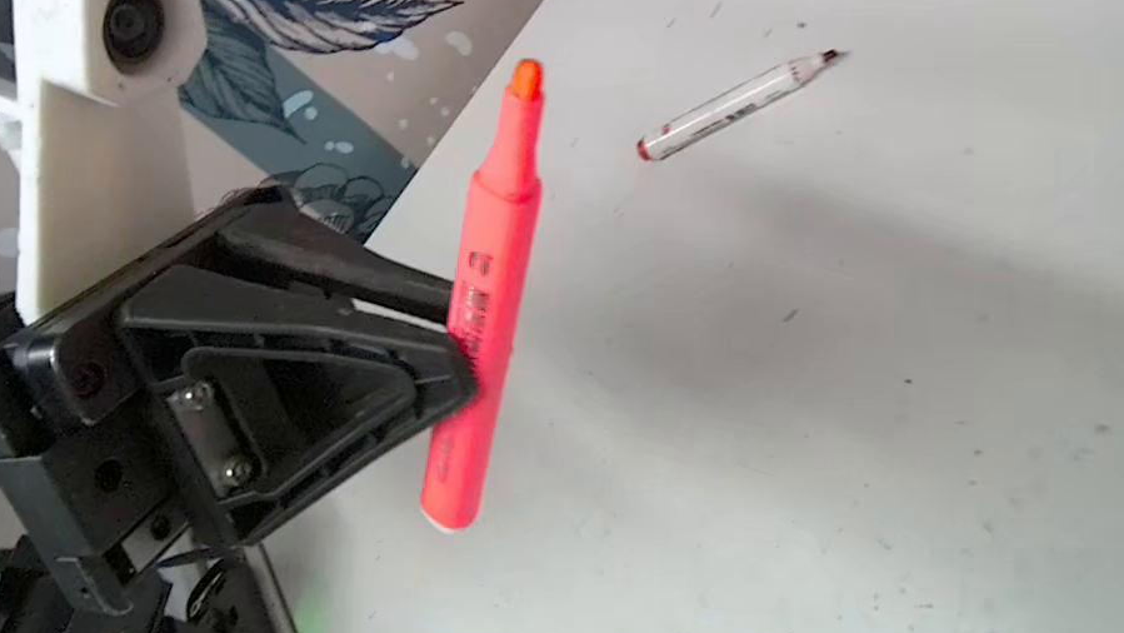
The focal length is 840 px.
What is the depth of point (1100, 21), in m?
0.376
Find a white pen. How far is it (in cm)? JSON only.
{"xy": [802, 69], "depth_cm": 47.2}
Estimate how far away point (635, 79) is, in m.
0.593
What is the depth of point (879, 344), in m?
0.357
